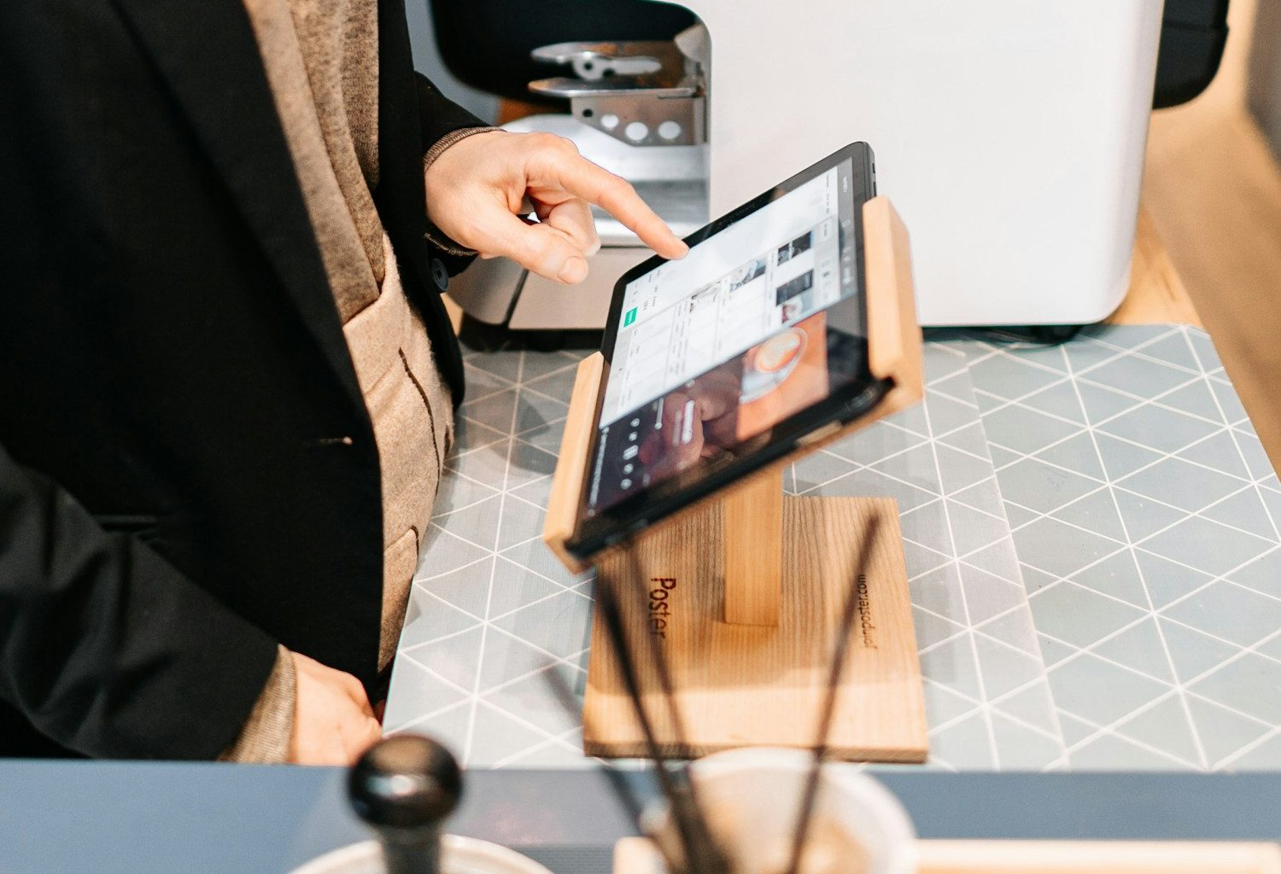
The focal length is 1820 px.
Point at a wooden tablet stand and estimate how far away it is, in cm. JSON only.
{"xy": [766, 581], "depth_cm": 104.0}
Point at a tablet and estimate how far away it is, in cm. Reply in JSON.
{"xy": [730, 353], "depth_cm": 98.7}
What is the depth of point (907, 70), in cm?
123.7
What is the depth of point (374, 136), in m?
1.22
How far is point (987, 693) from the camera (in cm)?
103.5
